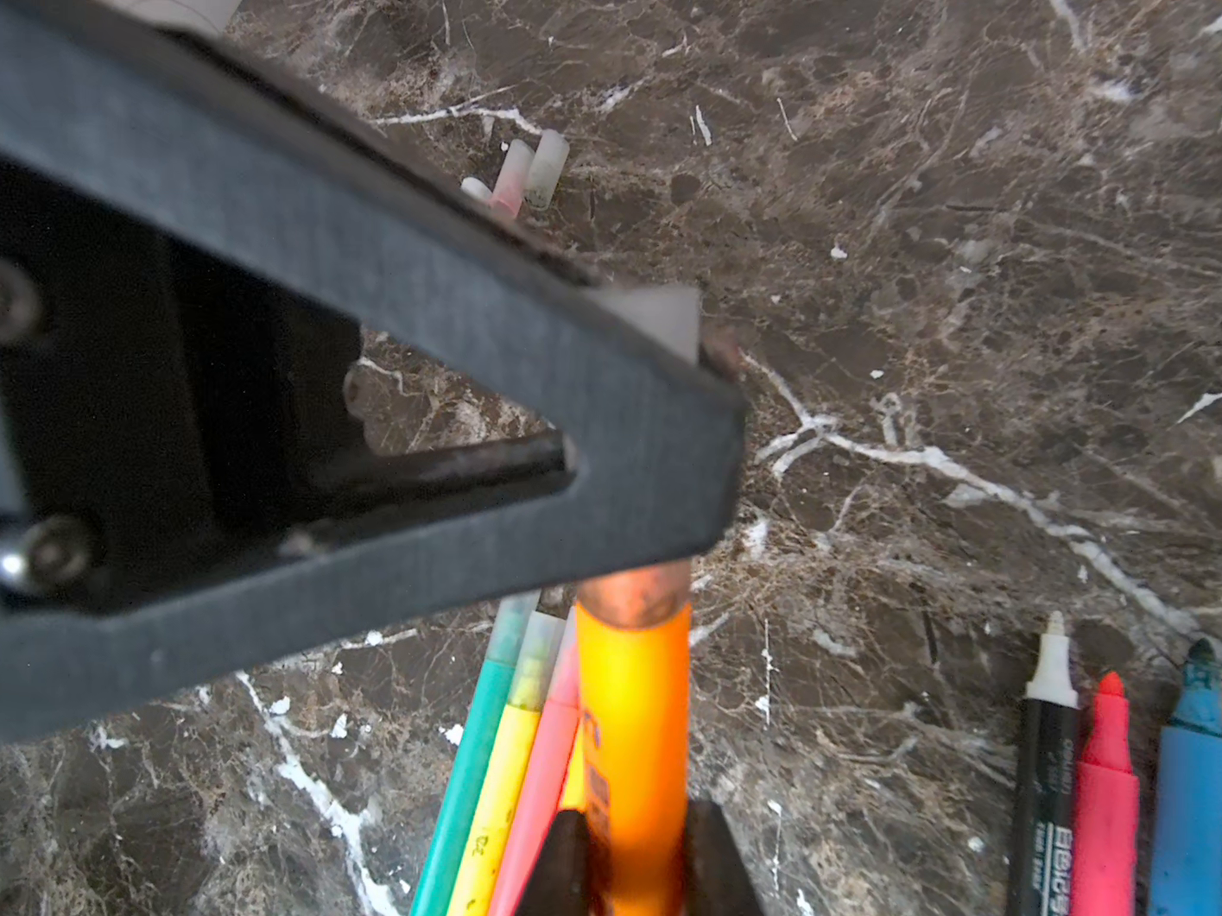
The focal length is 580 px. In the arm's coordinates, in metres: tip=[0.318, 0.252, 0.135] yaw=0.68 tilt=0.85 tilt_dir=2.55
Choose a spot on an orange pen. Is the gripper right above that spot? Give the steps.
Orange pen: pixel (631, 710)
Spot straight below the gripper: (639, 838)
Error right in the picture ≈ 0.006 m
Error up in the picture ≈ 0.018 m
Picture right, in the arm's axes = (cos(yaw), sin(yaw)) = (cos(0.68), sin(0.68)) = (0.778, 0.629)
Picture up, in the arm's axes = (-sin(yaw), cos(yaw)) = (-0.629, 0.778)
Move = error right × picture right + error up × picture up = 0.006 × (0.778, 0.629) + 0.018 × (-0.629, 0.778) = (-0.007, 0.018) m
New position = tip + move = (0.318, 0.252) + (-0.007, 0.018) = (0.311, 0.270) m
Distance to move = √((-0.007)² + 0.018²) = 0.019 m
Lined up (within 0.02 m)? 0.019 < 0.02, so yes
